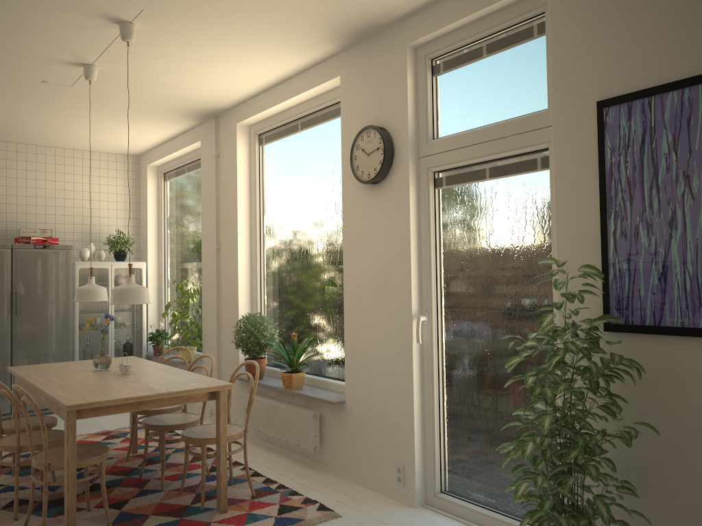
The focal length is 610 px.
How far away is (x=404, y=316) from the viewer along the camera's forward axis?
3641 mm

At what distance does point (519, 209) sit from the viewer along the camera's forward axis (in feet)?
10.3

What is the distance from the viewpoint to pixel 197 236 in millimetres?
6496

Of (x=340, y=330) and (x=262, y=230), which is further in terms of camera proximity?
(x=262, y=230)

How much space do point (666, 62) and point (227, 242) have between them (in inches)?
156

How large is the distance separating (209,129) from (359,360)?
3.04 meters

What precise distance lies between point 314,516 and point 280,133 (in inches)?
121

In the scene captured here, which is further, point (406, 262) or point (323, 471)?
point (323, 471)

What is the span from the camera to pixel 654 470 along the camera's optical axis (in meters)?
2.46

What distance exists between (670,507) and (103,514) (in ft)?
9.63

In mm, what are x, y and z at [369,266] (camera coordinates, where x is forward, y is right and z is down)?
(3908, 121, 53)

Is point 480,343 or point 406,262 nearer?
point 480,343

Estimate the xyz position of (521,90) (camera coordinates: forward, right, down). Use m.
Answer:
(3.13, 0.88, -0.87)

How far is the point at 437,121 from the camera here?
3604mm

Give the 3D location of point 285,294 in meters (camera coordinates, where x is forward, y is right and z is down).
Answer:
(5.06, -0.55, 0.30)

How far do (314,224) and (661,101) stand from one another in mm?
2787

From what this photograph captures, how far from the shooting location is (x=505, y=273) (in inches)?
126

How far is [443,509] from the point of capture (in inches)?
137

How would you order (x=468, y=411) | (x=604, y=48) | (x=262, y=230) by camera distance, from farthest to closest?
(x=262, y=230), (x=468, y=411), (x=604, y=48)

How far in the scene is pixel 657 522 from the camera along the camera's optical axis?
2.44 meters

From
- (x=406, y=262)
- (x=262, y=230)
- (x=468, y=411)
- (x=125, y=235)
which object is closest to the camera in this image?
(x=468, y=411)

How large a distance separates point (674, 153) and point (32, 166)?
21.3ft

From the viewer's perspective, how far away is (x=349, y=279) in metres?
4.07
